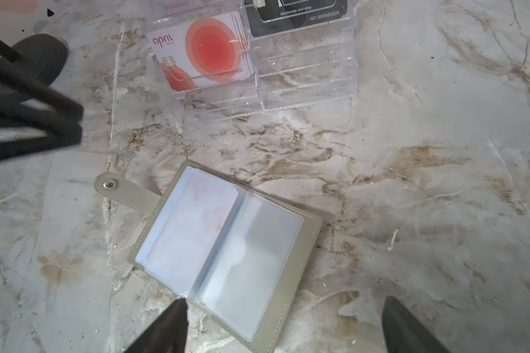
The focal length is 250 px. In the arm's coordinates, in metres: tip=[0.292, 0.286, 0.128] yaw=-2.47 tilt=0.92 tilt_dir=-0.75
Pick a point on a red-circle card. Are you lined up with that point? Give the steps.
Red-circle card: pixel (202, 51)
Going straight down, the gripper lands at: (313, 305)
Gap right in the image: about -0.094 m
Gap up in the image: about 0.206 m
Image right, in the arm's axes = (cos(yaw), sin(yaw)) = (cos(-2.47), sin(-2.47)) = (-0.783, -0.622)
Image up, in the arm's axes = (-sin(yaw), cos(yaw)) = (0.622, -0.783)
Move = gap right * image right + gap up * image up = -0.094 * (-0.783, -0.622) + 0.206 * (0.622, -0.783) = (0.202, -0.103) m
New position = tip + move = (0.292, 0.286) + (0.202, -0.103) = (0.494, 0.183) m
Length of the move = sqrt(0.202^2 + (-0.103)^2) = 0.227 m
Lined up (within 0.02 m)? 0.227 >= 0.02, so no
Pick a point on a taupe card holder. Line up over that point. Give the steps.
Taupe card holder: pixel (278, 321)
Going straight down, the gripper lands at: (313, 305)
Gap right in the image: about -0.024 m
Gap up in the image: about -0.010 m
Image right, in the arm's axes = (cos(yaw), sin(yaw)) = (cos(-2.47), sin(-2.47)) = (-0.783, -0.622)
Image up, in the arm's axes = (-sin(yaw), cos(yaw)) = (0.622, -0.783)
Move = gap right * image right + gap up * image up = -0.024 * (-0.783, -0.622) + (-0.010) * (0.622, -0.783) = (0.013, 0.023) m
New position = tip + move = (0.292, 0.286) + (0.013, 0.023) = (0.305, 0.309) m
Length of the move = sqrt(0.013^2 + 0.023^2) = 0.026 m
Lined up before the move (within 0.02 m)? 0.026 >= 0.02, so no
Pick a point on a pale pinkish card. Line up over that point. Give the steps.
Pale pinkish card: pixel (193, 235)
Going straight down, the gripper lands at: (313, 305)
Gap right in the image: about -0.103 m
Gap up in the image: about 0.052 m
Image right, in the arm's axes = (cos(yaw), sin(yaw)) = (cos(-2.47), sin(-2.47)) = (-0.783, -0.622)
Image up, in the arm's axes = (-sin(yaw), cos(yaw)) = (0.622, -0.783)
Move = gap right * image right + gap up * image up = -0.103 * (-0.783, -0.622) + 0.052 * (0.622, -0.783) = (0.113, 0.023) m
New position = tip + move = (0.292, 0.286) + (0.113, 0.023) = (0.405, 0.309) m
Length of the move = sqrt(0.113^2 + 0.023^2) = 0.115 m
Lined up before the move (within 0.02 m)? 0.115 >= 0.02, so no
